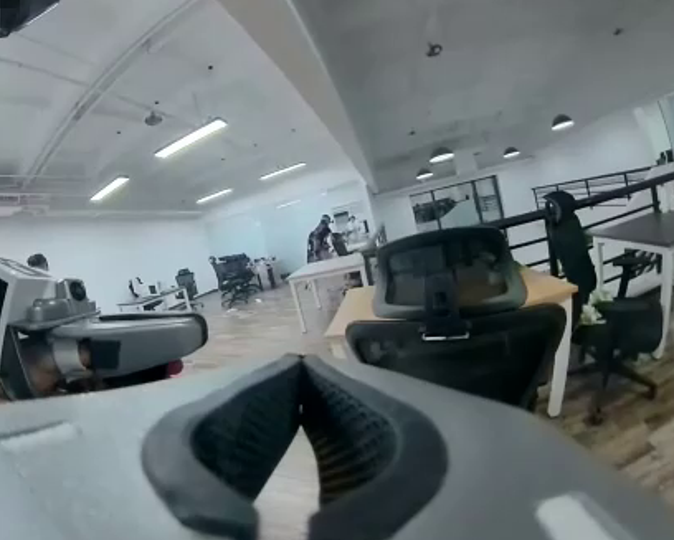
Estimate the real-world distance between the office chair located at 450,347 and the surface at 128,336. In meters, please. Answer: 0.58 m
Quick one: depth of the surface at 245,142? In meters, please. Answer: 4.90 m
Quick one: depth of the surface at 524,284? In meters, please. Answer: 0.48 m
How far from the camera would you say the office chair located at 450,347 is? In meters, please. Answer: 0.54 m
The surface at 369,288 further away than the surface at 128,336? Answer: yes
